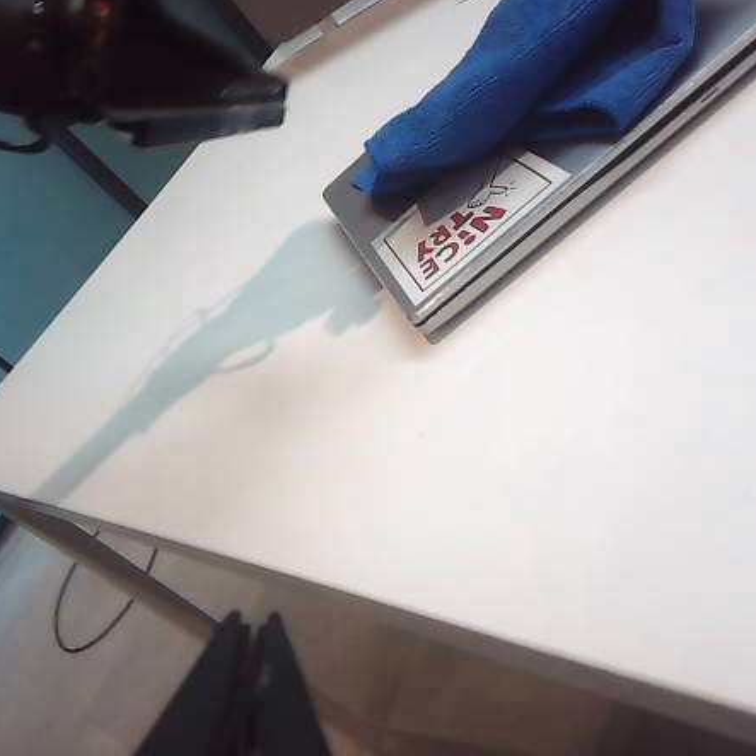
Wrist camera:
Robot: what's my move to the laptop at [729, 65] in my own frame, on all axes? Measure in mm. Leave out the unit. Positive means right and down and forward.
(+173, -9, +285)
